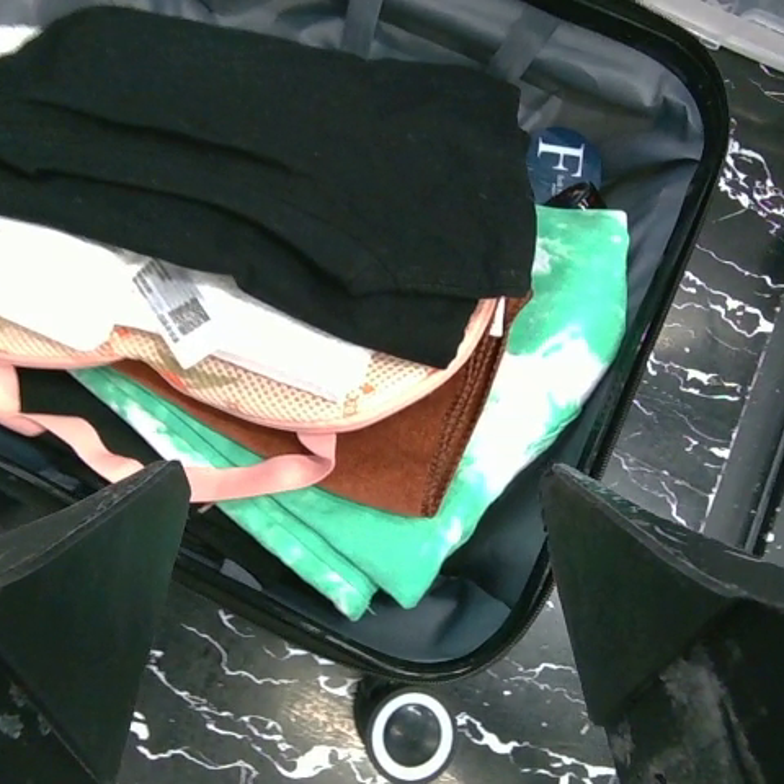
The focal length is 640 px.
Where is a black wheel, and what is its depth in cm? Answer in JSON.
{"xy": [407, 730], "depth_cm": 35.3}
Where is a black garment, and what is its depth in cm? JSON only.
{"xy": [356, 188], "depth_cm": 30.0}
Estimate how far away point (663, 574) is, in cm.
8.6
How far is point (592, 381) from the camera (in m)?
0.351
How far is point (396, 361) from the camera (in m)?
0.299
